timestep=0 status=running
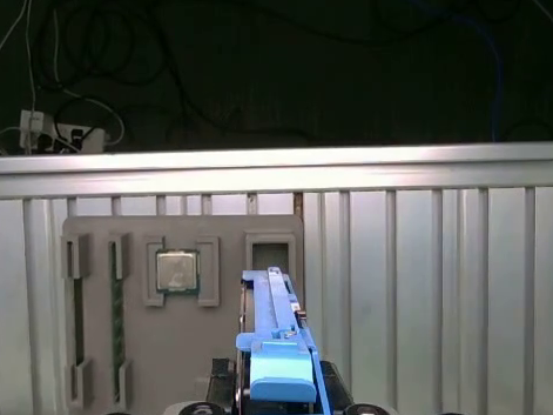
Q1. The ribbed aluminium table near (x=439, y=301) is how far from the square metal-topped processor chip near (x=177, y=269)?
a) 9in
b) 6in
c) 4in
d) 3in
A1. a

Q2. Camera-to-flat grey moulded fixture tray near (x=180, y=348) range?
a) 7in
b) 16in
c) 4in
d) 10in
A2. b

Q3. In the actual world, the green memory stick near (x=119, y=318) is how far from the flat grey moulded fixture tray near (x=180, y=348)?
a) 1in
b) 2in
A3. b

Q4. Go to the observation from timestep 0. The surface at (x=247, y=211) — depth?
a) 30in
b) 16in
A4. b

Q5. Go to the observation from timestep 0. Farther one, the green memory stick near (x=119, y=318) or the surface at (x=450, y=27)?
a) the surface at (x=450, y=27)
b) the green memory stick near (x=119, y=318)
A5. a

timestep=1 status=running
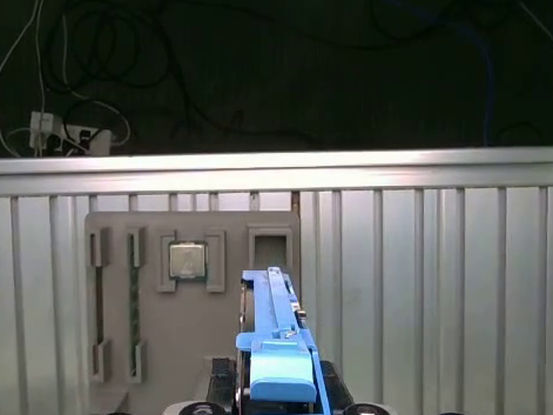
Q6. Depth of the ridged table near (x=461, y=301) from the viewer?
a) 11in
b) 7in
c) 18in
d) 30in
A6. c

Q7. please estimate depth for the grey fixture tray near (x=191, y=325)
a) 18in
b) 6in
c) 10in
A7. a

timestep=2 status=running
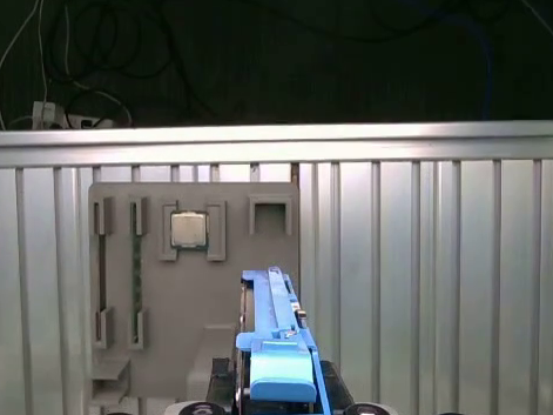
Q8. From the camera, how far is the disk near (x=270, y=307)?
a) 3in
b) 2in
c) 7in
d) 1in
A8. c

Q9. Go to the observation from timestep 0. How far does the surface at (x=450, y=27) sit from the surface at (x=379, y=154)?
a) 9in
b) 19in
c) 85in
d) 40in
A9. d

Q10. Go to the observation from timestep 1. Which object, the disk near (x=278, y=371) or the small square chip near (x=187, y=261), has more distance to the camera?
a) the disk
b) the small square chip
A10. b

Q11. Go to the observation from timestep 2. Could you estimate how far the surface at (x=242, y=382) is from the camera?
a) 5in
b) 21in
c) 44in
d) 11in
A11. a

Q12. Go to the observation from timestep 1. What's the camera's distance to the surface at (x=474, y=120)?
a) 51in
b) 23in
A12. a

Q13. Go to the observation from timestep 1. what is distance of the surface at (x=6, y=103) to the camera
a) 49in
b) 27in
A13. a

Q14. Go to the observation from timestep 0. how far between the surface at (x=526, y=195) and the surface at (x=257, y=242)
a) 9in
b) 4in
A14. a

